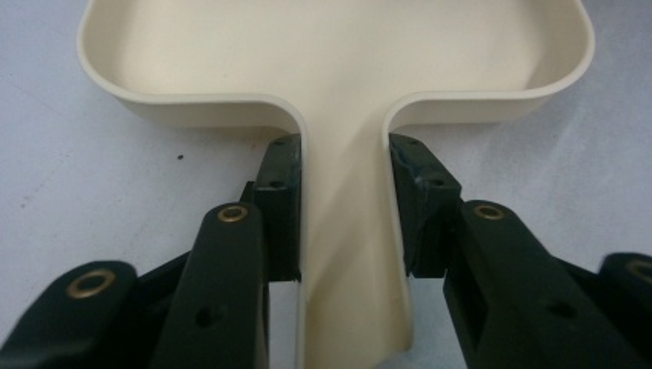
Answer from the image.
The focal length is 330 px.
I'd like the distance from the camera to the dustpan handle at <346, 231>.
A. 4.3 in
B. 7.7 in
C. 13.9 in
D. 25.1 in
A
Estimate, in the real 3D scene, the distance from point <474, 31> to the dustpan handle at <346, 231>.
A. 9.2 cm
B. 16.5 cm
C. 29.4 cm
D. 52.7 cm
A
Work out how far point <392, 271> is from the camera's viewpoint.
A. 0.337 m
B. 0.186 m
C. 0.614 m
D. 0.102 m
D
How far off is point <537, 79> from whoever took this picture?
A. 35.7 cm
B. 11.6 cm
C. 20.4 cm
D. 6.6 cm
B
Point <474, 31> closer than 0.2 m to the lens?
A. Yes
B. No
A
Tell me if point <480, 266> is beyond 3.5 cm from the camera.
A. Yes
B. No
A
